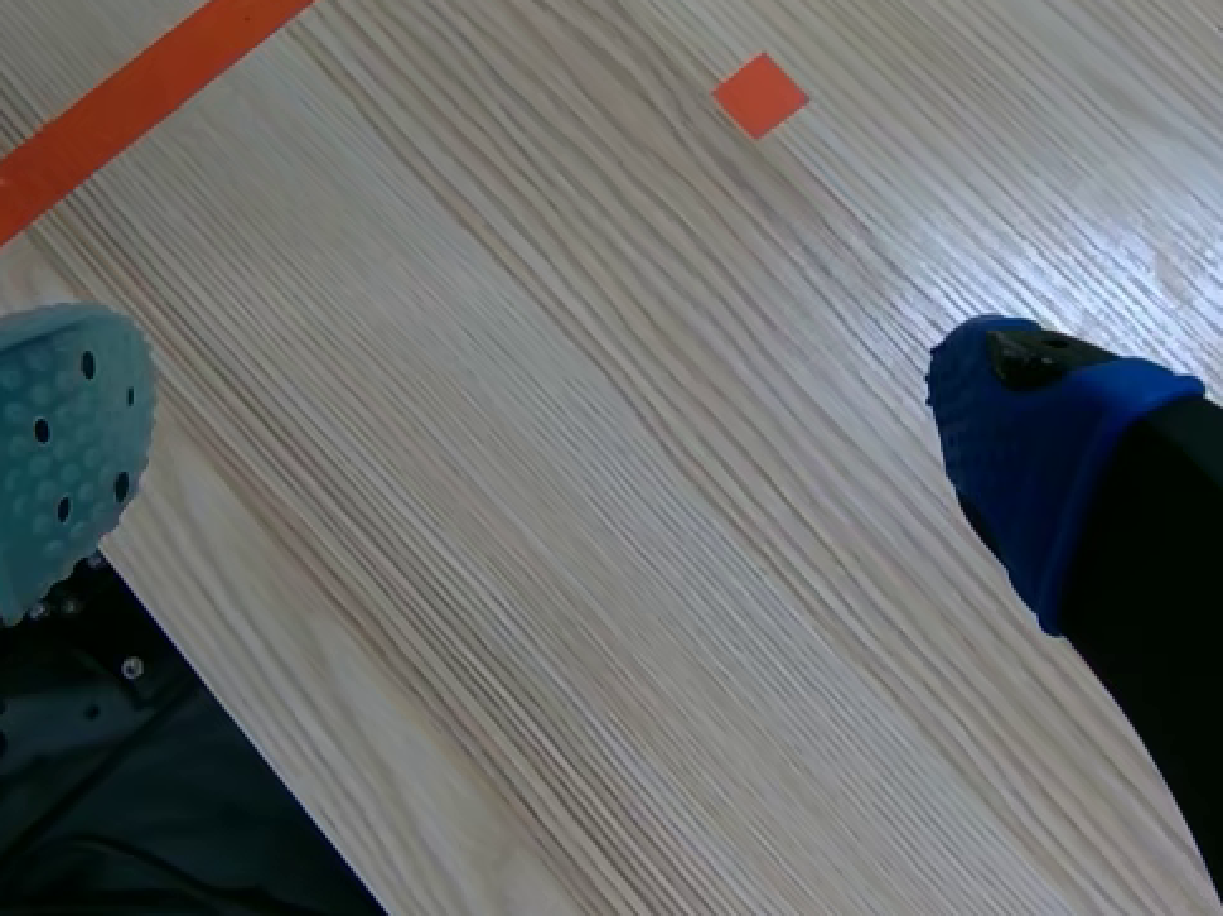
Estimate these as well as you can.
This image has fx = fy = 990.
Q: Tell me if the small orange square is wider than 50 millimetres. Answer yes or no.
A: no
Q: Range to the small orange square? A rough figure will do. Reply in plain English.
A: I'd say 278 millimetres.
